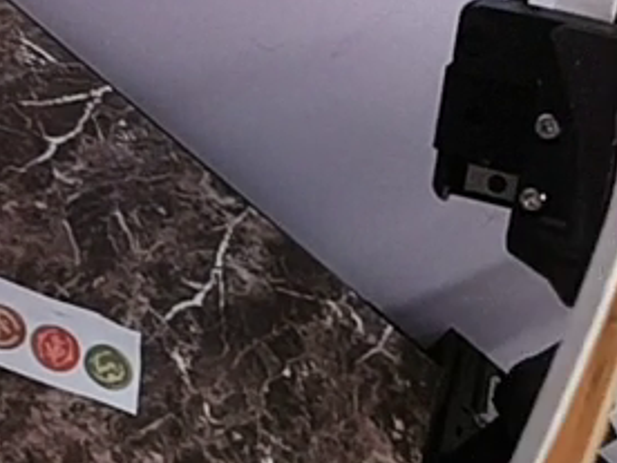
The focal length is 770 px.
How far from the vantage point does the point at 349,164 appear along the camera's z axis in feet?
2.413

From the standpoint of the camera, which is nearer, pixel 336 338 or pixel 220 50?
pixel 336 338

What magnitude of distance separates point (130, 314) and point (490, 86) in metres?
0.347

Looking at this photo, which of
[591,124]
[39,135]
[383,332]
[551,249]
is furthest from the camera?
[383,332]

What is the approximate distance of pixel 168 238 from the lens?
0.586m

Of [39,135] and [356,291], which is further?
[356,291]

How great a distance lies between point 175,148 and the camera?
2.256ft

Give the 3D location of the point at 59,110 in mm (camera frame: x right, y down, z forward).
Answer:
(-206, -103, 612)

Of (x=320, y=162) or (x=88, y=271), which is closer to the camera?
(x=88, y=271)

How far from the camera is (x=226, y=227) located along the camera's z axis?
64.7 centimetres

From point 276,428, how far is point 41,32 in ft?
1.415

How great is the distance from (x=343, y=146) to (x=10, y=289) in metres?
0.374

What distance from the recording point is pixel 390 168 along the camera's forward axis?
727 millimetres

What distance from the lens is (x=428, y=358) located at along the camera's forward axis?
0.701 m

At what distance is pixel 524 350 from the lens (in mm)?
760

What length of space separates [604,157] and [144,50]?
25.99 inches

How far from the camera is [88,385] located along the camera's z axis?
0.434 meters

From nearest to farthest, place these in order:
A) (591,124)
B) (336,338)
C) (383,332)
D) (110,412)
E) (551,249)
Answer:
(591,124)
(551,249)
(110,412)
(336,338)
(383,332)

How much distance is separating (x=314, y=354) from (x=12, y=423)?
26.9cm

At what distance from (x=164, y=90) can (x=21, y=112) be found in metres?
0.207

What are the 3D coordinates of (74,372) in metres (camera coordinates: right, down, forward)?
(-0.139, 0.079, 0.435)

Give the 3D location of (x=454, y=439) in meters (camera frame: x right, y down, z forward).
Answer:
(0.121, 0.172, 0.612)

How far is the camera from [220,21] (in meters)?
0.724
